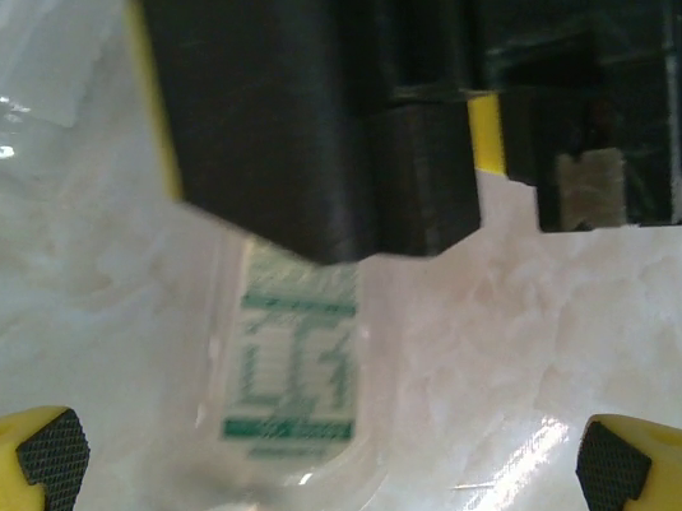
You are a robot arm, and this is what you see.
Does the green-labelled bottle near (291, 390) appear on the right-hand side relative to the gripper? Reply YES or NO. NO.
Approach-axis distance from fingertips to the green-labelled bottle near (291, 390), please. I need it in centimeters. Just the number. 6.1
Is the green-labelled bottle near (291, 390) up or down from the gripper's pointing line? down
